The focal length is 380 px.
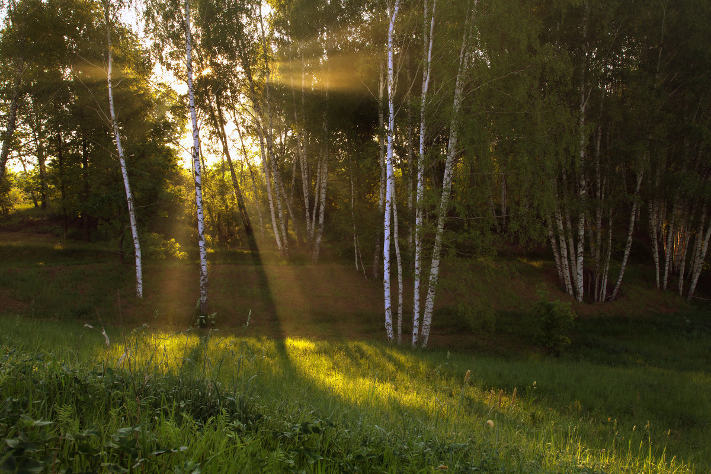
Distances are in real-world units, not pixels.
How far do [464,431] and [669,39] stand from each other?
24408 mm

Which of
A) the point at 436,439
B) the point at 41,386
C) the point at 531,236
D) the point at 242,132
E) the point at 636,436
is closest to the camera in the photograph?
the point at 41,386

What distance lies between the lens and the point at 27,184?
2741 centimetres

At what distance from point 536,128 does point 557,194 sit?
21.6 ft

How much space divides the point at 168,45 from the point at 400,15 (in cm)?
1159

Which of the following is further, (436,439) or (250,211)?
(250,211)

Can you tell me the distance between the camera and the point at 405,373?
824 centimetres

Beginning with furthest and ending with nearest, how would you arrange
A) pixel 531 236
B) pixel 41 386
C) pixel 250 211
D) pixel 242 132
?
pixel 250 211 > pixel 242 132 > pixel 531 236 > pixel 41 386

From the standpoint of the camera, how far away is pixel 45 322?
11219 mm

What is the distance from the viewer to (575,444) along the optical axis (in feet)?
14.1

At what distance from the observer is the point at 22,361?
9.97 ft

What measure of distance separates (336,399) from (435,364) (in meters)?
5.39

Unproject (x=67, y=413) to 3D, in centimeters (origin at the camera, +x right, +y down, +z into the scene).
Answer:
(-165, 101, 216)

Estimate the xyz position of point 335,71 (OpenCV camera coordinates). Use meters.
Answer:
(-1.06, -8.85, 20.16)

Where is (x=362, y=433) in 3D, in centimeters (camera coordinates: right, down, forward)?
(6, 161, 310)

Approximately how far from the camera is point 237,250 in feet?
83.0

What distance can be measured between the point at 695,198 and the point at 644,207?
5.87 meters

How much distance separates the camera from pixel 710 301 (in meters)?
20.8

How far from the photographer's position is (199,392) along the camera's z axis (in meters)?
3.26

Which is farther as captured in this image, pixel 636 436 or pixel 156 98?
pixel 156 98

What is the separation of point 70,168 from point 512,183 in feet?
73.1

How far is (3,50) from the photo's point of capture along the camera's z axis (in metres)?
15.9

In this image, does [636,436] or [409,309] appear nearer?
[636,436]
